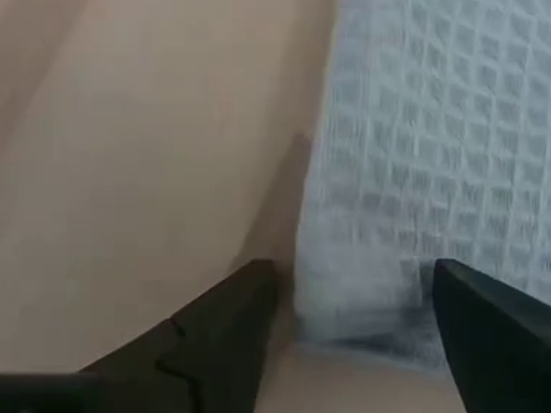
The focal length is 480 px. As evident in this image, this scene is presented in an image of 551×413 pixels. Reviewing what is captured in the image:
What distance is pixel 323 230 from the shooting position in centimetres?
10.0

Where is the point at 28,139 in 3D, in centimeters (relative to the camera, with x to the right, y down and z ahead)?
(-4.8, -1.3, 9.5)

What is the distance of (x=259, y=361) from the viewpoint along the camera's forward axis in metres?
0.093

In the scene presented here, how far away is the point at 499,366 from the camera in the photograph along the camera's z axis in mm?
75

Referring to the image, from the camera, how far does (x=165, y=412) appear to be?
0.050 meters

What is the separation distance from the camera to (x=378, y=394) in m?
0.106

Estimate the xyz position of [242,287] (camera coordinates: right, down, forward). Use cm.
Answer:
(-0.6, 1.5, 8.9)

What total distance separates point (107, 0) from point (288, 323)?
2.98 inches

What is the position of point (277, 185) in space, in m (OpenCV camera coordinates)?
(0.001, -0.004, 0.102)

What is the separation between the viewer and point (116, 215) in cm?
9.7

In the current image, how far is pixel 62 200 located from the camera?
3.78 inches

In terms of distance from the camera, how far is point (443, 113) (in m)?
0.105

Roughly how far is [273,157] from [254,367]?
1.65 inches

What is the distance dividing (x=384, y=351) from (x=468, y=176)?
4.3 cm

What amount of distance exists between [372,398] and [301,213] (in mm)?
44

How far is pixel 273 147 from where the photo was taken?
10.1cm

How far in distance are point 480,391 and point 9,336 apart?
8.8cm

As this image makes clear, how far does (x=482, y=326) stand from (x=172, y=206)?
2.46 inches
